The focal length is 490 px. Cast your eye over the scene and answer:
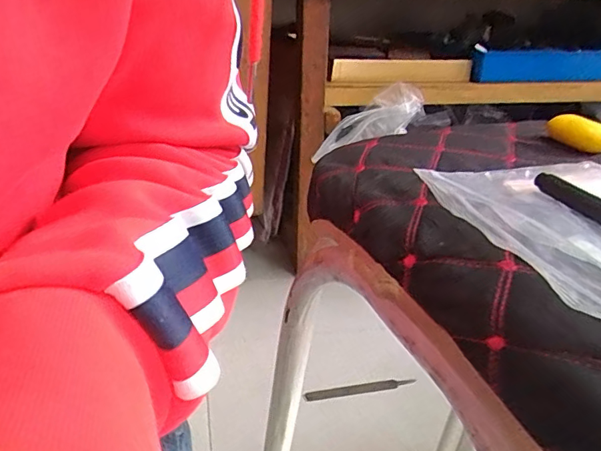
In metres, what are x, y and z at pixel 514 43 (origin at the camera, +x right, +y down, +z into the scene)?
(0.413, -0.354, 0.986)

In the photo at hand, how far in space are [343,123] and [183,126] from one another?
25.85 inches

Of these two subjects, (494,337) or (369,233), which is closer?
(494,337)

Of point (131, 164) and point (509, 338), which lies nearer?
point (509, 338)

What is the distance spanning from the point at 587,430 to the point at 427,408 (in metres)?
0.602

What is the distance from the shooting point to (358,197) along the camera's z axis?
266 mm

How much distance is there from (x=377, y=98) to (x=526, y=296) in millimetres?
749

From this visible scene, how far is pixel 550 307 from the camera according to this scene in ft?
0.590

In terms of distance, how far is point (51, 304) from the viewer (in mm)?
109

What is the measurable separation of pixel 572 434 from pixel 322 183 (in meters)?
0.180

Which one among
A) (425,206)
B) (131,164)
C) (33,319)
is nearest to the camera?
(33,319)

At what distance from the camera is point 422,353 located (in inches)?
9.10

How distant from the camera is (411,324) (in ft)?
0.759

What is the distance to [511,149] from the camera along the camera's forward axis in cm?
32.0

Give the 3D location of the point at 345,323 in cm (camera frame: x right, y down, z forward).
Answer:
(7.7, 17.1, 86.9)

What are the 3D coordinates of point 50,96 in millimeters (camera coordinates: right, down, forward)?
(-72, -37, 137)

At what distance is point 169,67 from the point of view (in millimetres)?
215

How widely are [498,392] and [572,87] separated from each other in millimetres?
1132

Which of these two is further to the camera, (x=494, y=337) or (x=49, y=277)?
(x=494, y=337)

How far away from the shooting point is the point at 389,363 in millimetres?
787

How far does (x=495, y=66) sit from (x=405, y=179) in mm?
886

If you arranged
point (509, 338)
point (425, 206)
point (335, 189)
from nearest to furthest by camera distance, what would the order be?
point (509, 338) → point (425, 206) → point (335, 189)

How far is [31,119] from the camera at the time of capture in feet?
0.445
